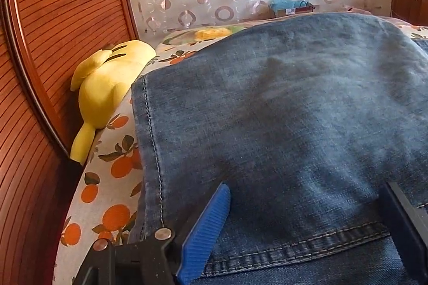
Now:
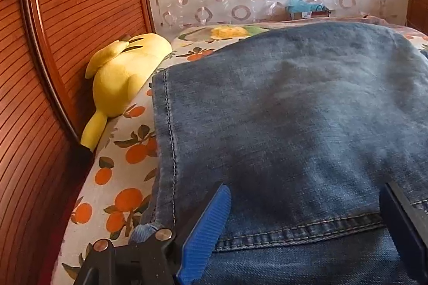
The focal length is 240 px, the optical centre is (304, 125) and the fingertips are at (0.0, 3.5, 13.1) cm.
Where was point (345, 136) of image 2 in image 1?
[340, 138]
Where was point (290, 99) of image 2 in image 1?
[278, 99]
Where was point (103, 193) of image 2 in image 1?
[90, 211]
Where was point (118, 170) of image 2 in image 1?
[104, 185]
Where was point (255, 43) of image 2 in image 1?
[237, 41]
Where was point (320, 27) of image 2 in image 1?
[305, 19]
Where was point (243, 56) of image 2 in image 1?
[225, 55]
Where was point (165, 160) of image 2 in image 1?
[150, 173]
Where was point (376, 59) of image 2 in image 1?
[367, 50]
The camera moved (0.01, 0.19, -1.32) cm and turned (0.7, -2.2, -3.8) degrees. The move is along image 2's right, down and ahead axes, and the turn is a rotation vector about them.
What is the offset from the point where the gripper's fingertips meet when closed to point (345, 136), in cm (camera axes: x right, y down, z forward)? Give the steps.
Same point in image 1: (340, 138)
Lens distortion: small
Without the rotation = (340, 138) rotated by (-0.7, 2.2, 3.8) degrees = (348, 144)
Disparity in y = 144 − 136 = 8 px, too small to triangulate
Depth by eye ≈ 14.6 cm
Right of the camera = (x − centre x) × depth ÷ focal length = (345 − 304) × 14.6 ÷ 240 = 2.5 cm
Down from the camera = (y − centre y) × depth ÷ focal length = (136 − 125) × 14.6 ÷ 240 = 0.7 cm
Offset = (right, down, depth) − fingertips = (2.5, 0.7, 14.6) − (0.0, 3.5, 13.1) = (2.5, -2.8, 1.5) cm
Would closing now pinch that exact spot? no
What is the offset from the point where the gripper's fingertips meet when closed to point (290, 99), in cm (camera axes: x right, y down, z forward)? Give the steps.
Same point in image 1: (278, 99)
Lens distortion: small
Without the rotation = (278, 99) rotated by (-0.7, 2.2, 3.8) degrees = (289, 101)
Disparity in y = 101 − 99 = 2 px, too small to triangulate
Depth by eye ≈ 17.3 cm
Right of the camera = (x − centre x) × depth ÷ focal length = (290 − 304) × 17.3 ÷ 240 = -1.0 cm
Down from the camera = (y − centre y) × depth ÷ focal length = (99 − 125) × 17.3 ÷ 240 = -1.9 cm
Offset = (right, down, depth) − fingertips = (-1.0, -1.9, 17.3) − (0.0, 3.5, 13.1) = (-1.0, -5.4, 4.2) cm
Would closing now pinch that exact spot? no
